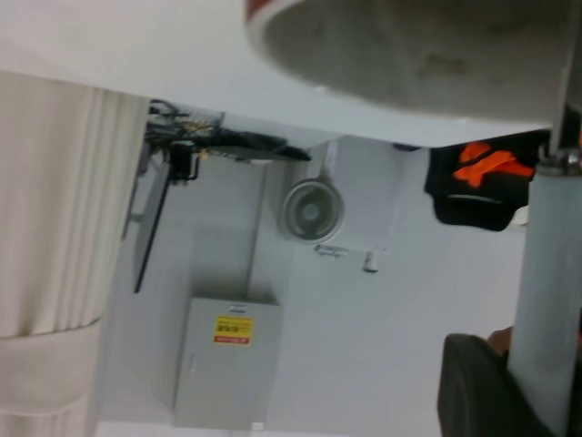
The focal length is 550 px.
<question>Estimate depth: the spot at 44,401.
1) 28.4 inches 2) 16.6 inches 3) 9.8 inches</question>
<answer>1)</answer>
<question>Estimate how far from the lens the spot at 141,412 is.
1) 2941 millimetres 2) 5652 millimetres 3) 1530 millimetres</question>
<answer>1)</answer>
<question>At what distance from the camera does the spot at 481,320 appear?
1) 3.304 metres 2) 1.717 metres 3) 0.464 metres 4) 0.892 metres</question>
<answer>1)</answer>
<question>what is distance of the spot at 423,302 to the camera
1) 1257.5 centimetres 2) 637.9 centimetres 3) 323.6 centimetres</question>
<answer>3)</answer>
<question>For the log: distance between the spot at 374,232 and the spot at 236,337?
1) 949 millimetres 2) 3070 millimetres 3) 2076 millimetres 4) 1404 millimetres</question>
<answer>1)</answer>
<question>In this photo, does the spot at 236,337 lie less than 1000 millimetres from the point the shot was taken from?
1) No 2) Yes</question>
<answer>1)</answer>
